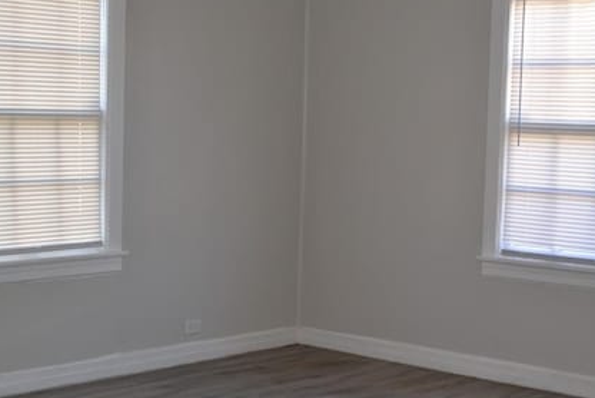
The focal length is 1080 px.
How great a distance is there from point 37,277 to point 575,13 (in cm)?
309

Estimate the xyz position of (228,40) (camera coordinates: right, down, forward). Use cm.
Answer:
(-40, -92, 628)

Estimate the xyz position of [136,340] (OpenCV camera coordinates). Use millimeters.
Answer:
(-897, 785, 5967)

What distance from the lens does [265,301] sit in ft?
21.7

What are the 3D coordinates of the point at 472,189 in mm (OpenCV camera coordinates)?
(978, -51, 6045)

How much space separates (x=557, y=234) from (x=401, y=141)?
3.52ft

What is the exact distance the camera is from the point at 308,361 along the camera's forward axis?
6.32 meters

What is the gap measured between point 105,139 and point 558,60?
7.96 feet

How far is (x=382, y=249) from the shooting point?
21.0 feet

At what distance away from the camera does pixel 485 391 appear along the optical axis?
18.9 feet

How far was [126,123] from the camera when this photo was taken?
581 cm

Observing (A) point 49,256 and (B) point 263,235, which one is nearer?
(A) point 49,256

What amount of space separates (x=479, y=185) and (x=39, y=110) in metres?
2.42

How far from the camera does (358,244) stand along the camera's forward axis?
21.4 feet

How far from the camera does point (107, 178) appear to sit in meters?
5.74

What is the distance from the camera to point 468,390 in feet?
18.9

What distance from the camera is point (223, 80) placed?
6277 mm

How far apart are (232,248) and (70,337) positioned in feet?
3.92

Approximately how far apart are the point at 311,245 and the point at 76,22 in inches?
82.1
